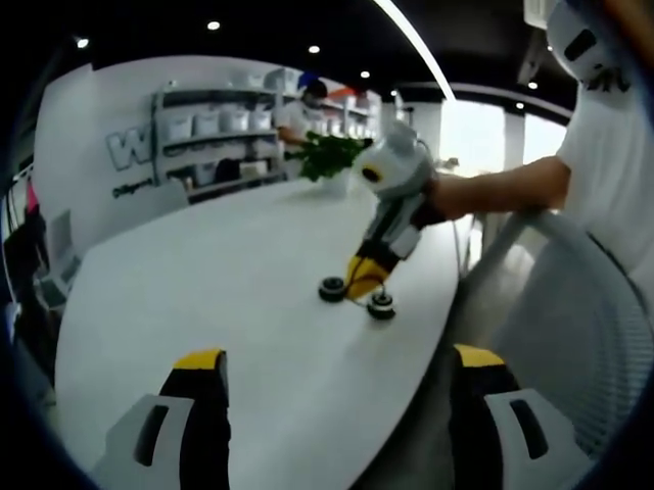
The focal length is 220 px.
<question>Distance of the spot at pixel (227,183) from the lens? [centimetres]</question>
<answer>The spot at pixel (227,183) sits 202.8 cm from the camera.</answer>
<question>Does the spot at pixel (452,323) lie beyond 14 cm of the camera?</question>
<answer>Yes.</answer>
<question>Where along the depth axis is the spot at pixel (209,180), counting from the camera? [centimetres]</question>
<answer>The spot at pixel (209,180) has a depth from the camera of 200.3 cm.</answer>
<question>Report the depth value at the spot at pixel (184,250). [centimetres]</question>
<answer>The distance between the lens and the spot at pixel (184,250) is 47.8 cm.</answer>
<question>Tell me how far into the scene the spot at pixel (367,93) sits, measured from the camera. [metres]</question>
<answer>From the lens, the spot at pixel (367,93) is about 3.744 m away.</answer>
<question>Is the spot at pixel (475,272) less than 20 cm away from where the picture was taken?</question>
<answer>No.</answer>
